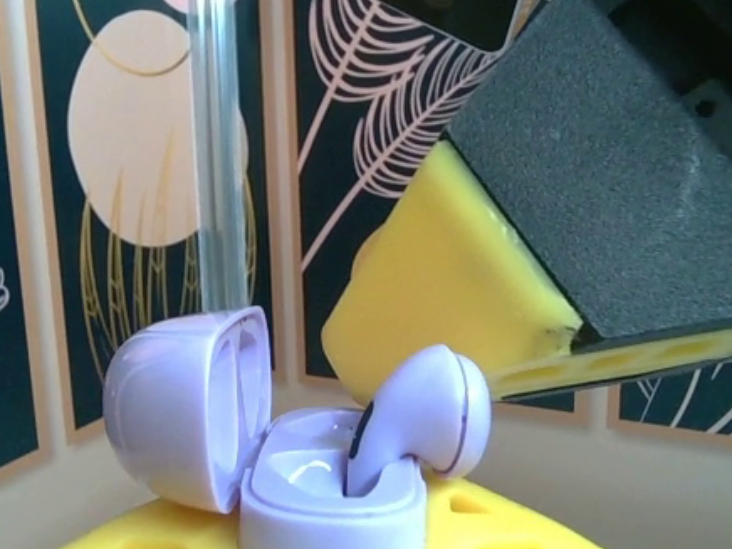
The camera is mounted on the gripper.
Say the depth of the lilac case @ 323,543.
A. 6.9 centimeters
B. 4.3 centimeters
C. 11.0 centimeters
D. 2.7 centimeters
A
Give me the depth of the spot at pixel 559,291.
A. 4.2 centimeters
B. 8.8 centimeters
B
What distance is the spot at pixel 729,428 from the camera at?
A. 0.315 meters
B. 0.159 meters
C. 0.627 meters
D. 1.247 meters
C
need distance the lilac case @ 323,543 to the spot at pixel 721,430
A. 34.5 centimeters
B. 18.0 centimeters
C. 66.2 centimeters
C
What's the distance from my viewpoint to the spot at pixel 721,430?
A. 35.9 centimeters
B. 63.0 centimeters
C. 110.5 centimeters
B
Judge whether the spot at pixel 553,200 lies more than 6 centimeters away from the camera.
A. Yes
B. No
A
